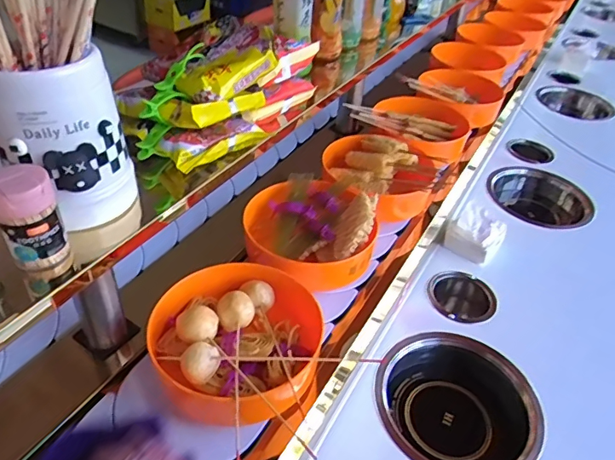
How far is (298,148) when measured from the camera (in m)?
1.037

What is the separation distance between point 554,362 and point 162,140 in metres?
1.045

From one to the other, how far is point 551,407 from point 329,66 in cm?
97.2

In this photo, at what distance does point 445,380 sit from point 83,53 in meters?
0.655

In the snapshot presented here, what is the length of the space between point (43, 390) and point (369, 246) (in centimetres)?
44.3

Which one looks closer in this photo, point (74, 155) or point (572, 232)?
point (74, 155)

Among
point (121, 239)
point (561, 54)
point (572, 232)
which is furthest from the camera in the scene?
point (561, 54)

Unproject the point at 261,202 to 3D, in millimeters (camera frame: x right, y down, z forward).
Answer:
(-71, -42, 762)

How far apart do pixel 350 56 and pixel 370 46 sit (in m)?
0.073

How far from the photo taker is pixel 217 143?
1.868 ft

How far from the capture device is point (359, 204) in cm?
73.8

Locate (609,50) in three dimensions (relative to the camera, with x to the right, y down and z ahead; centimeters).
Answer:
(117.3, -69.6, 191.3)

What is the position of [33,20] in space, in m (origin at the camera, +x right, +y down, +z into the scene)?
(-0.228, -0.174, 0.420)

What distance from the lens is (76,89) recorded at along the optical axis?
1.403 feet

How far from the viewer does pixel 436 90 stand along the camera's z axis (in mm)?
1098

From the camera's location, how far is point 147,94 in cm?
58.8

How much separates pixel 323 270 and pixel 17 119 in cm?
40.2

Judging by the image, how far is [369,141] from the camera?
897mm

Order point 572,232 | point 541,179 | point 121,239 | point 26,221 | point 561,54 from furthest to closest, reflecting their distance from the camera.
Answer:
1. point 561,54
2. point 541,179
3. point 572,232
4. point 121,239
5. point 26,221

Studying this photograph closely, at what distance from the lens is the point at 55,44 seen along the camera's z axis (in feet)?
1.431

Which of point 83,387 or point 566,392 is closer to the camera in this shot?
point 83,387

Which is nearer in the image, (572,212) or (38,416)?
(38,416)

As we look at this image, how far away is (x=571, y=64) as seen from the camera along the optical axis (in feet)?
5.576
